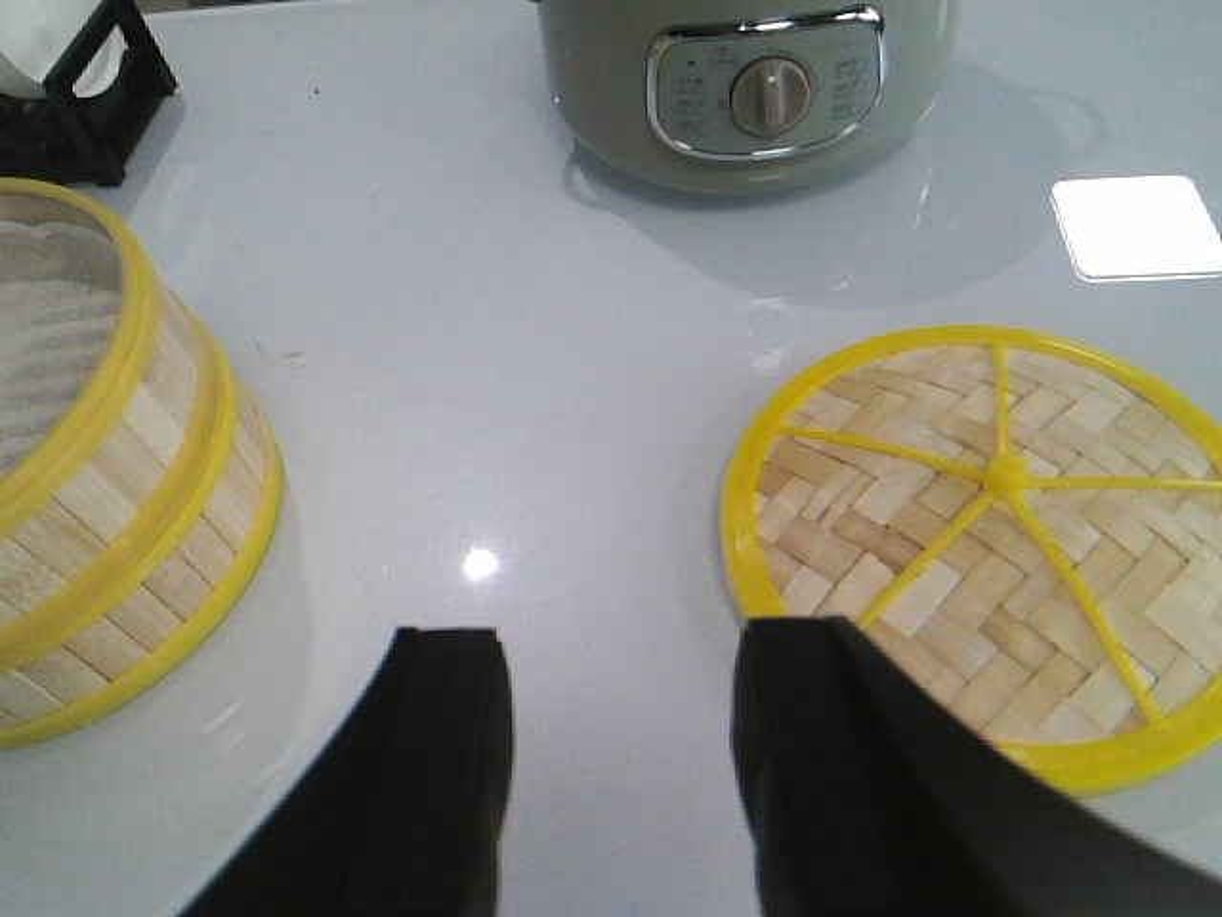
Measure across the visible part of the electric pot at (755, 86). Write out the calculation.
True size ≈ 21.9 cm
Edge pixels: (552, 96), (936, 96)
Apparent size = 936 - 552 = 384 px
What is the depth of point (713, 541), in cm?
42.4
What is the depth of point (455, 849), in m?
0.07
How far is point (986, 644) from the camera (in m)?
0.35
